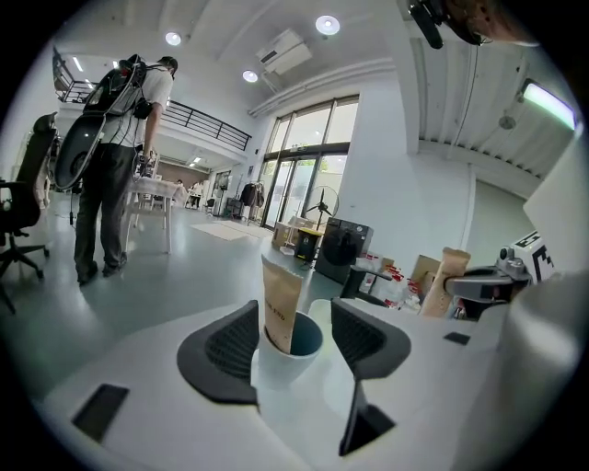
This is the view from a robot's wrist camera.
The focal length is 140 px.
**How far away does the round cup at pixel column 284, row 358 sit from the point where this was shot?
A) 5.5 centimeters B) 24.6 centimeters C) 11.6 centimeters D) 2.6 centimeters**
C

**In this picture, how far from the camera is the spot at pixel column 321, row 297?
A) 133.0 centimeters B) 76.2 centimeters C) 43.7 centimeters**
A

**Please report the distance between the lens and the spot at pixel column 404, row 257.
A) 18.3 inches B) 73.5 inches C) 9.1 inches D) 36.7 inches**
B

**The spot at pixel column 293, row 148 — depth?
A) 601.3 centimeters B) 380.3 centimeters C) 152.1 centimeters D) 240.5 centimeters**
B

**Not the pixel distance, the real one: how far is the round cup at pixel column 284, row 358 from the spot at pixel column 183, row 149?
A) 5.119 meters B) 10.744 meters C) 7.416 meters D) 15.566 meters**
C

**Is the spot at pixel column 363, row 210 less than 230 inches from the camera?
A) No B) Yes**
B

